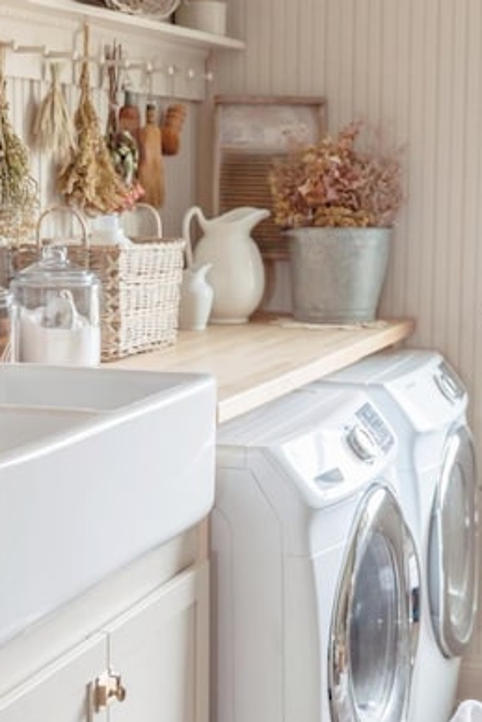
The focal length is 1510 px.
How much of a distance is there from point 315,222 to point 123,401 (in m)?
1.36

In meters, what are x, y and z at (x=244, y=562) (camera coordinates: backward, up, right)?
(-2.80, -0.37, 0.01)

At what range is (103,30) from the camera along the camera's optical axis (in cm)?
356

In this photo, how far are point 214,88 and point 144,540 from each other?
7.16ft

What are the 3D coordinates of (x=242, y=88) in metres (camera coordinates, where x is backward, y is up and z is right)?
(-4.27, 0.77, 0.01)

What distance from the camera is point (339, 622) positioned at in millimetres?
2872

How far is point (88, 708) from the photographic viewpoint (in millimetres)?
2335

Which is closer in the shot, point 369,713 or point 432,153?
point 369,713

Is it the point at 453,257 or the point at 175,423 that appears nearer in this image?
the point at 175,423

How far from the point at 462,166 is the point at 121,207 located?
3.50ft

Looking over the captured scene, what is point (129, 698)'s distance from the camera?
2480 millimetres

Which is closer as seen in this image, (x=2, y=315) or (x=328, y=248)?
(x=2, y=315)

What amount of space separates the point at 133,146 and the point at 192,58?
59 cm

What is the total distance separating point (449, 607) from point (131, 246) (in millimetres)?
1273

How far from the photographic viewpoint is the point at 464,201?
4.09 m

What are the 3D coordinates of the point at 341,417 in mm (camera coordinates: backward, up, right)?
(-3110, -117, 208)

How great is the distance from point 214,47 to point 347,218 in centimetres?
62

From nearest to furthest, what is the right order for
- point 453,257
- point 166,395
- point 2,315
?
point 166,395 → point 2,315 → point 453,257

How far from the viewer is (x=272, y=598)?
9.15 feet

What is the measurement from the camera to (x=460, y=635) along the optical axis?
13.0 ft

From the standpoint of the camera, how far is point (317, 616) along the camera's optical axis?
2.77m

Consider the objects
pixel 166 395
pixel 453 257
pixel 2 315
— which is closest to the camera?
pixel 166 395

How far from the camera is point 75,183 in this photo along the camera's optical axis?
3.41m
